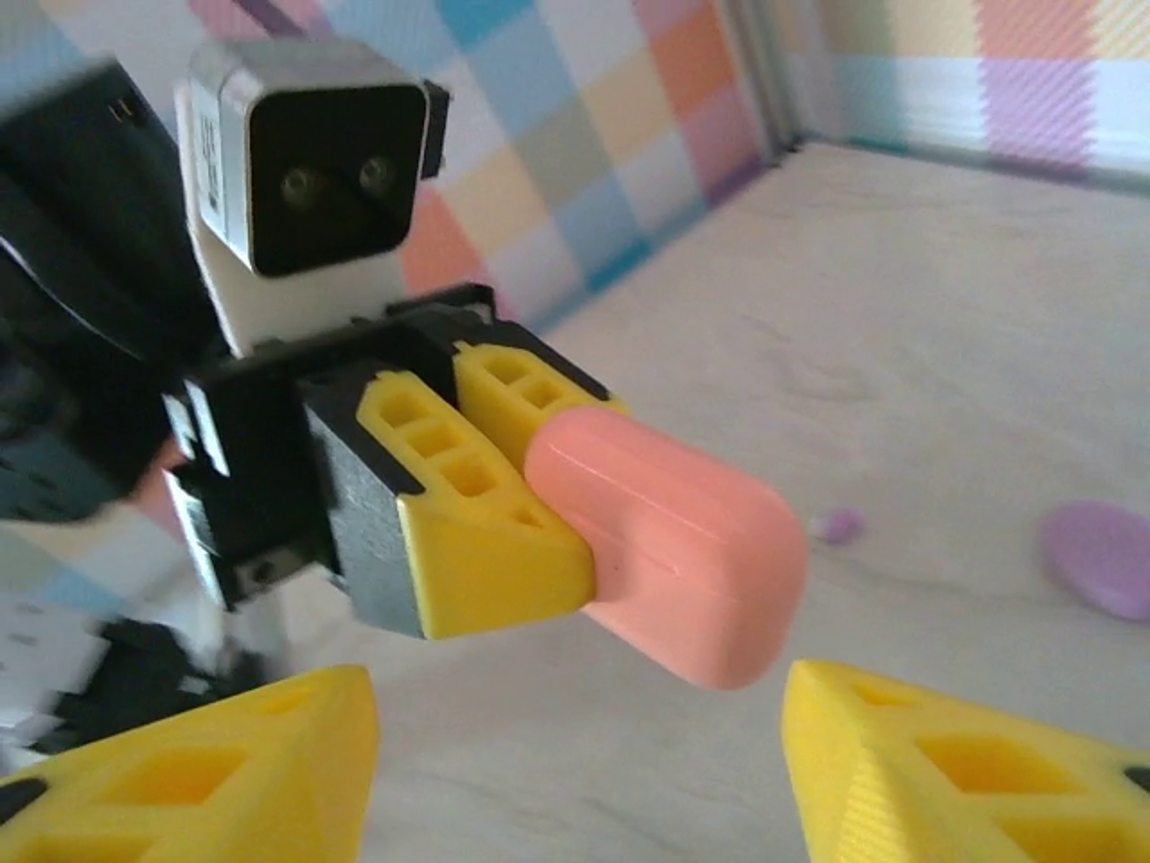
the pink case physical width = 3.9 centimeters
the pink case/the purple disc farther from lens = The purple disc
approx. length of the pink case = 5.5 centimeters
